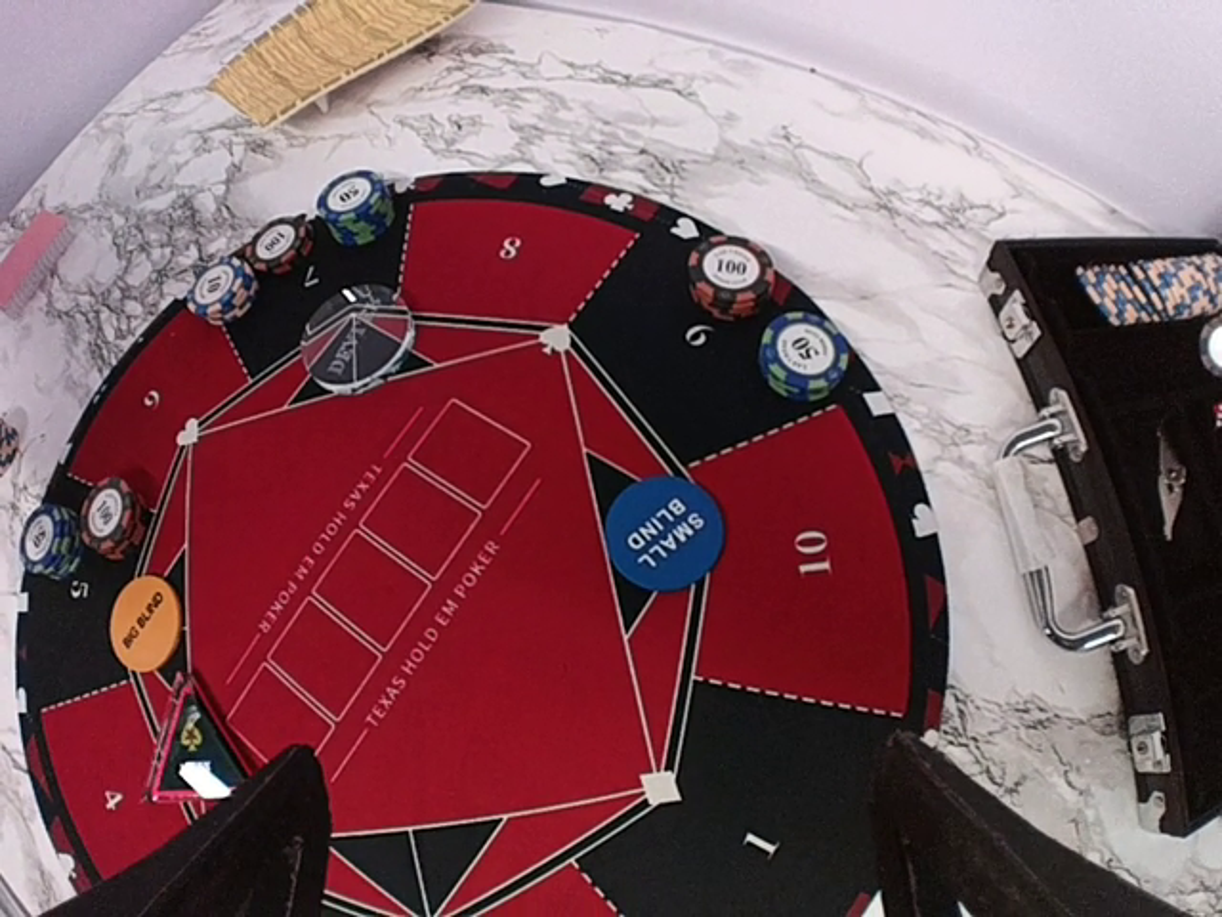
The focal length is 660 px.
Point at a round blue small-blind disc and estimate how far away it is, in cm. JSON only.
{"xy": [663, 533], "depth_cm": 26.6}
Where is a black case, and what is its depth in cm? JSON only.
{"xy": [1135, 381], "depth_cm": 25.9}
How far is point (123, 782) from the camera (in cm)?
23.7
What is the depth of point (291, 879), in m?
0.078
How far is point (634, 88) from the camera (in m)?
0.388
